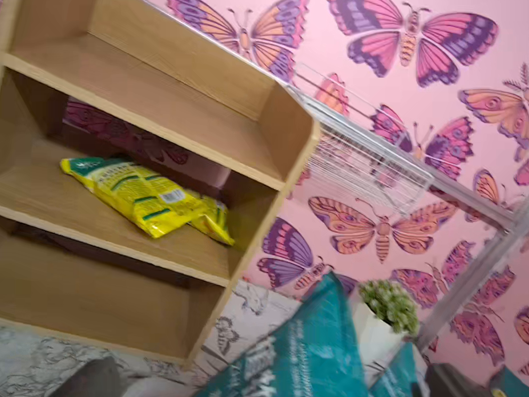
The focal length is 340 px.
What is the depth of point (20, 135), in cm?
41.5
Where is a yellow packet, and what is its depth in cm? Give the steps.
Pixel: (142, 195)
Opposite edges: (87, 157), (184, 224)
Size in the image = √((184 − 87)² + (224 − 157)²) = 118 px
Actual size ≈ 16.4 cm
Distance from the camera = focal length × actual size / size in the image = 340 × 16.4 / 118 = 47.3 cm
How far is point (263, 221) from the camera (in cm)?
42.2
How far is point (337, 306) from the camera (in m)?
0.28
